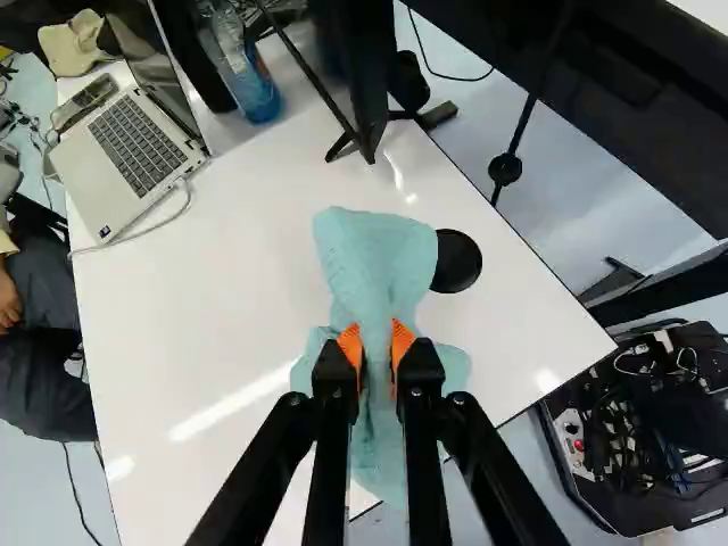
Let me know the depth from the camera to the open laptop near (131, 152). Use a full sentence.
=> The z-distance from the camera to the open laptop near (131, 152) is 49 centimeters.
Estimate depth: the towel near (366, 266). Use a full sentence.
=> Seen from the camera, the towel near (366, 266) lies at a depth of 16 centimeters.
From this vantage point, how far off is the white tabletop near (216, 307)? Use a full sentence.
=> From where the picture was taken, the white tabletop near (216, 307) is about 37 centimeters away.
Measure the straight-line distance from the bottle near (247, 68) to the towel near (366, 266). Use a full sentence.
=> The distance separating the bottle near (247, 68) and the towel near (366, 266) is roughly 44 centimeters.
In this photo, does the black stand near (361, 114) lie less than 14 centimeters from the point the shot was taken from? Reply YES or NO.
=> NO
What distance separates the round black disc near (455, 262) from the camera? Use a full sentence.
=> Measured from the camera, the round black disc near (455, 262) is 34 centimeters away.
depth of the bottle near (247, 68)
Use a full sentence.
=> The camera's distance to the bottle near (247, 68) comes out to 41 centimeters.
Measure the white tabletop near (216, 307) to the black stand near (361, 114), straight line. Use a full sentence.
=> A string stretched from the white tabletop near (216, 307) to the black stand near (361, 114) would measure 31 centimeters.
